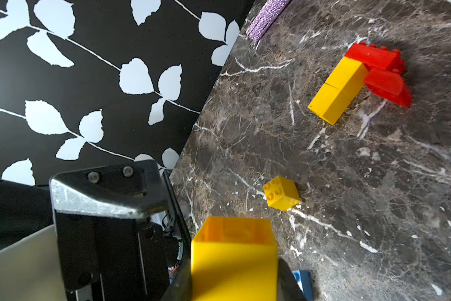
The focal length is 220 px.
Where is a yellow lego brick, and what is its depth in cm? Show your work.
Position in the image: (234, 260)
Edges: (191, 275), (276, 276)
Apparent size = sqrt((276 - 191)^2 + (276 - 275)^2) = 85 px
Actual size: about 3.2 cm
Depth = focal length * actual size / apparent size = 220 * 3.2 / 85 = 8.3 cm
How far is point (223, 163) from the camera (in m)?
0.503
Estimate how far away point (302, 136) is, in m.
0.350
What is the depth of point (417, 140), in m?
0.232
